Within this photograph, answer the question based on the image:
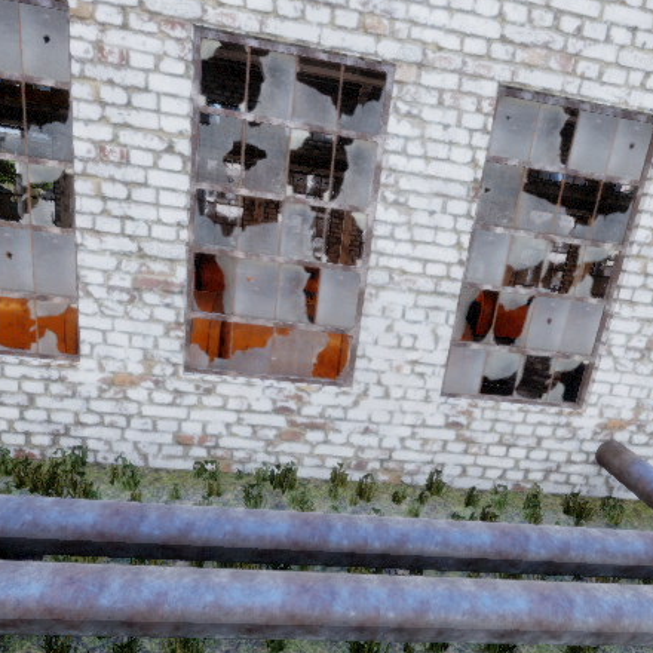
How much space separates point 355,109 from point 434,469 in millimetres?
20817

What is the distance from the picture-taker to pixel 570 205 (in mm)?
24787

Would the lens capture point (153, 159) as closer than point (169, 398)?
Yes

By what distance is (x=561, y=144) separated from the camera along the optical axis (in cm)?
2511

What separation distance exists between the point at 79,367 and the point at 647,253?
9.83m

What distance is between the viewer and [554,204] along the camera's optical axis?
24.7m

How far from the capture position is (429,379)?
8.34 meters

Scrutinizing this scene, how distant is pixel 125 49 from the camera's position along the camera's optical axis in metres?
7.25

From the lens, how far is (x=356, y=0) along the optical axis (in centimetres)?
717

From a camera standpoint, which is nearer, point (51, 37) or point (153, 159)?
point (153, 159)

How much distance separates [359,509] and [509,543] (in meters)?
3.04

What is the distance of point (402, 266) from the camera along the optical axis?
793cm

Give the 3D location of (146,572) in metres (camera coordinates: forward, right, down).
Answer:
(4.29, -1.63, 2.25)

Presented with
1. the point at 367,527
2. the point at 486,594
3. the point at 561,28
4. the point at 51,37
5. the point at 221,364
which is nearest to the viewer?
the point at 486,594

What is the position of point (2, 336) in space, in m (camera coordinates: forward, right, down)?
(10.91, -6.93, 0.28)

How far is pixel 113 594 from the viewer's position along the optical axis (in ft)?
13.4

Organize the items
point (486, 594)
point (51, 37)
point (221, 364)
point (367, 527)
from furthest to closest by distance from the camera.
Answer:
point (51, 37) → point (221, 364) → point (367, 527) → point (486, 594)

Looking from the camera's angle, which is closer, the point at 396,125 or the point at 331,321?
the point at 396,125

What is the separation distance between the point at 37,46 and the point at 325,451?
24.9m

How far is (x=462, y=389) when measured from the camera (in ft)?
37.3

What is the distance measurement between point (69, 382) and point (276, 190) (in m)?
18.9

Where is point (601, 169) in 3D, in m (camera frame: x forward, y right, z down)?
(25.36, 14.96, -8.39)

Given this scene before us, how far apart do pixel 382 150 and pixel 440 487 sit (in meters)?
5.87
